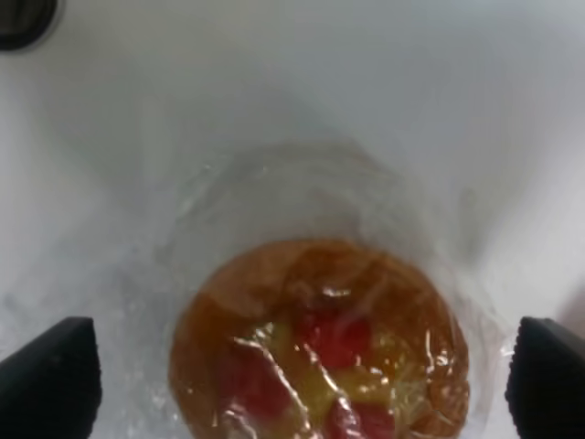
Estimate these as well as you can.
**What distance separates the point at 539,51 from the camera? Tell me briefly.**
About 0.128m from the camera.

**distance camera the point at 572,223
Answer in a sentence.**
I'd say 0.136m.

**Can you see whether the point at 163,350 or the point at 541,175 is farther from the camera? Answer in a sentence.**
It would be the point at 163,350.

